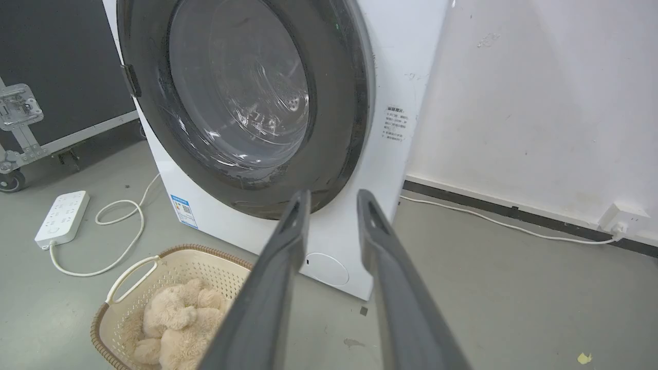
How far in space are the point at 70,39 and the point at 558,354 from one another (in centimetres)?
172.9

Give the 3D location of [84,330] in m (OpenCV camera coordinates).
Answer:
(-0.543, 0.333, 0.534)

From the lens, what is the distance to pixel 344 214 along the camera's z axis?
47.6cm

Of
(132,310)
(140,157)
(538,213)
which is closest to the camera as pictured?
(132,310)

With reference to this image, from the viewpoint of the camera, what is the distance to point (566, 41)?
1.989 feet

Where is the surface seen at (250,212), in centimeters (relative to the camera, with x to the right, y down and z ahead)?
(-15.6, 6.1, 51.5)

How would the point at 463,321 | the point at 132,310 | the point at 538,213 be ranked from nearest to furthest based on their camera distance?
the point at 132,310 → the point at 463,321 → the point at 538,213

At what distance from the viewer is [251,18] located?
0.387 metres

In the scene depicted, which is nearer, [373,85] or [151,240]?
[373,85]

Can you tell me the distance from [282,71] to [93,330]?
1.742 feet

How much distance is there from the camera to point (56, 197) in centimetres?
89.7

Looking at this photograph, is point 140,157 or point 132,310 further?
point 140,157

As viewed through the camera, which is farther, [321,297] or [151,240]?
[151,240]

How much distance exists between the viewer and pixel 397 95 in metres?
0.329

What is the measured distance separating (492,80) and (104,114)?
1.444 meters

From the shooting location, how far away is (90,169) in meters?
1.049

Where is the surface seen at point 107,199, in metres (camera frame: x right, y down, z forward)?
(-0.799, 0.063, 0.899)

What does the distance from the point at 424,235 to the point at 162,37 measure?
844mm

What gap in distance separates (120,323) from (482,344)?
757mm

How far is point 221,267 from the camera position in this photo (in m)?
0.558

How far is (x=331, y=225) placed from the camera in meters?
0.505

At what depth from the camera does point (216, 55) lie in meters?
0.465

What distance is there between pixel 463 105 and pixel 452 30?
0.217 metres
